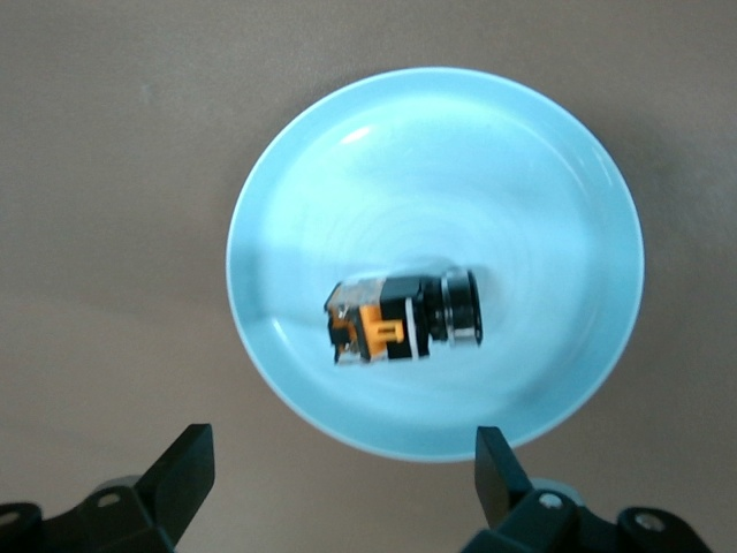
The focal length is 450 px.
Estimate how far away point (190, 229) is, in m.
0.228
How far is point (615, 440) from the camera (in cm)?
23.5
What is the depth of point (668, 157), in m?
0.189
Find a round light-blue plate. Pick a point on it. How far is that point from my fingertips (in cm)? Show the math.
Where the fingertips would meet: at (344, 450), depth: about 16.4 cm
Round light-blue plate: at (288, 173), depth: about 20.2 cm
Ahead = object depth - fingertip depth = 20.2 - 16.4 = 3.8 cm
Right of the fingertips: about -2.8 cm
Down from the fingertips: about -11.1 cm
Total distance = sqrt(ahead^2 + right^2 + down^2) = sqrt(3.8^2 + (-2.8)^2 + (-11.1)^2) = 12.1 cm
